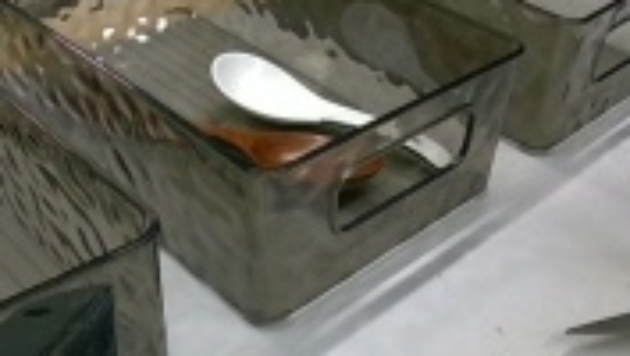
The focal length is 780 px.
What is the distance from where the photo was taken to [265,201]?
0.27 metres

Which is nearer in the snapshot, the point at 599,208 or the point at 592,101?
the point at 599,208

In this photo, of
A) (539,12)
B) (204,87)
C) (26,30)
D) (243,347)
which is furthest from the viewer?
(204,87)

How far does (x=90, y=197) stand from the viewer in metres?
0.27

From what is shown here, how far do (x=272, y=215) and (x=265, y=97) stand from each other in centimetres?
15.0

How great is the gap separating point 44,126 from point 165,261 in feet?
0.26

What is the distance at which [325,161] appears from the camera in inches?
10.78

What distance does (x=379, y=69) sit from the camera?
0.41 m

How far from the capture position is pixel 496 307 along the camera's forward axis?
31.7 centimetres

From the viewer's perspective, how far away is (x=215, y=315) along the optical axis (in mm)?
308

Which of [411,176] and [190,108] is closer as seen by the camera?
[411,176]

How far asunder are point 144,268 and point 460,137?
0.19 m

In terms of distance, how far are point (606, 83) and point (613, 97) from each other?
0.02m

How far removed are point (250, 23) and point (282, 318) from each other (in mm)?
236

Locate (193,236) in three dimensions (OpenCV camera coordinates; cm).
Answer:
(-4.8, 2.4, 31.1)

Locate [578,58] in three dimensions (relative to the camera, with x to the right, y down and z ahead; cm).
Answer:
(13.0, -5.8, 38.2)

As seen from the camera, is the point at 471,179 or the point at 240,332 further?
the point at 471,179

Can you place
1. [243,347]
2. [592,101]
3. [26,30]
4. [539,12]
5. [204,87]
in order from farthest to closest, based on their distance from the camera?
[204,87] → [592,101] → [539,12] → [26,30] → [243,347]

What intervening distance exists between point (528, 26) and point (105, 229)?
22.6 centimetres

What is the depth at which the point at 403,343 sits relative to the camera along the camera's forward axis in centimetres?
30.0

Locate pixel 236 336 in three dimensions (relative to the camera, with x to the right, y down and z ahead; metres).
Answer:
(-0.030, 0.062, 0.300)

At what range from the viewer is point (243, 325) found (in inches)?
12.01

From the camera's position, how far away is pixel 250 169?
259 millimetres
